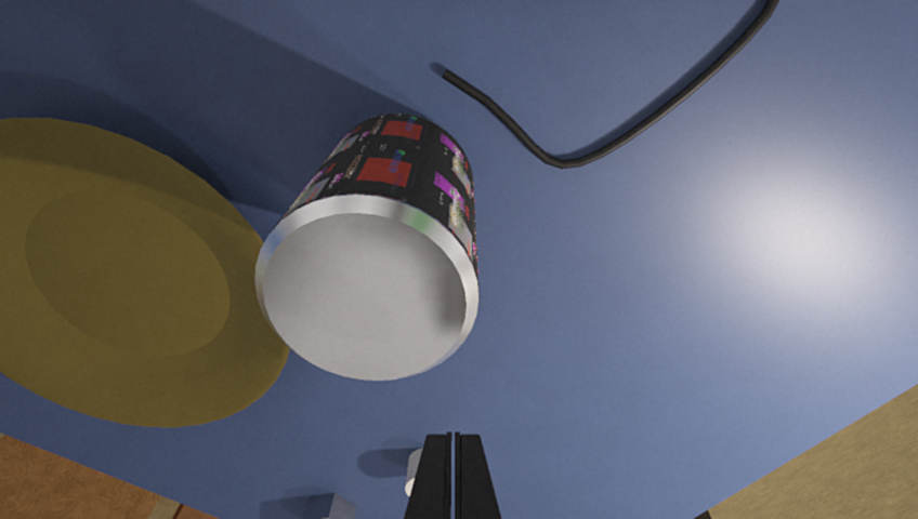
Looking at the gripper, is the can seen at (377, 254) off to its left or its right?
The answer is left.
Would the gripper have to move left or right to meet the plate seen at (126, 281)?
Hmm, left.
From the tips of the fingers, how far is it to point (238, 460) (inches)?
It's 11.3 in.
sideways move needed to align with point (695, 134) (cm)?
Estimate: 11.9 cm to the right.
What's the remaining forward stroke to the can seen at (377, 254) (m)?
0.029 m in the pointing direction.
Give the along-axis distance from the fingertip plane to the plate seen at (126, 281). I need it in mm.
About 141 mm, forward only.
